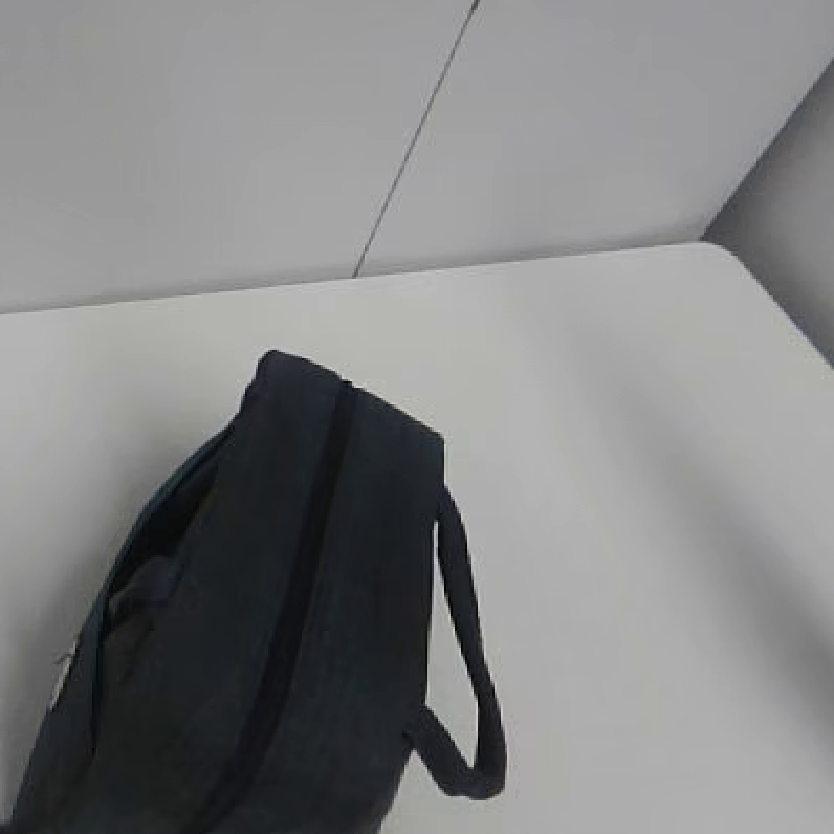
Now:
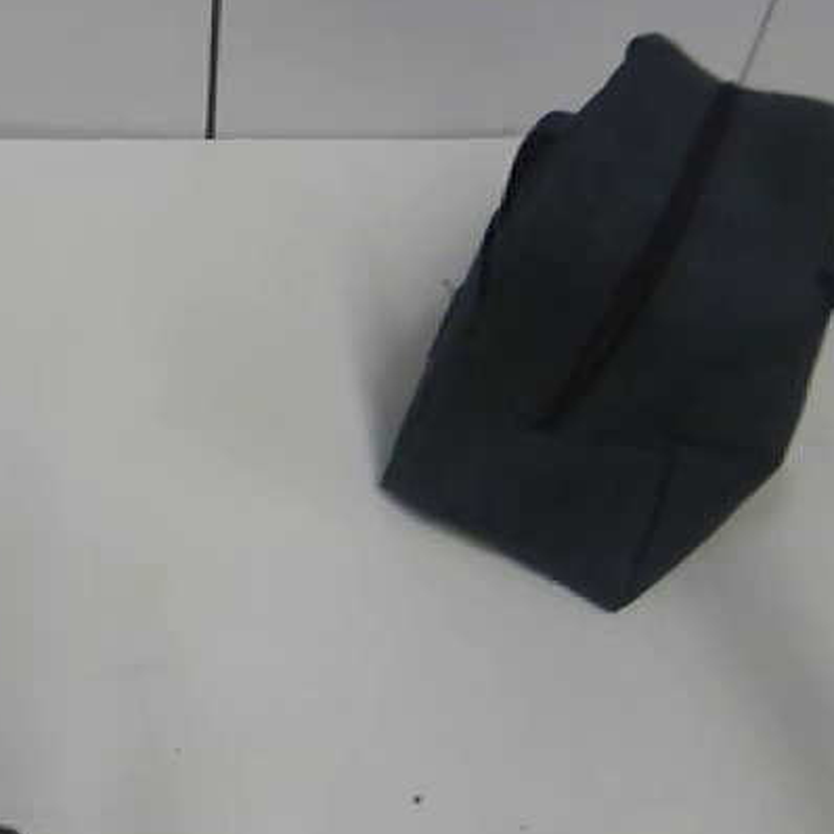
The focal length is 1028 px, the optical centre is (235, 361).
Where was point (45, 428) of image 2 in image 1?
out of view
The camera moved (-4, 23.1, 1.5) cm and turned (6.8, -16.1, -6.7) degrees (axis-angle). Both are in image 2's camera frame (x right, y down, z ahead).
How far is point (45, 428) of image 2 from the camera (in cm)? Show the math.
Same point in image 1: out of view, so can't triangulate
Depth by eye ≈ 40.1 cm
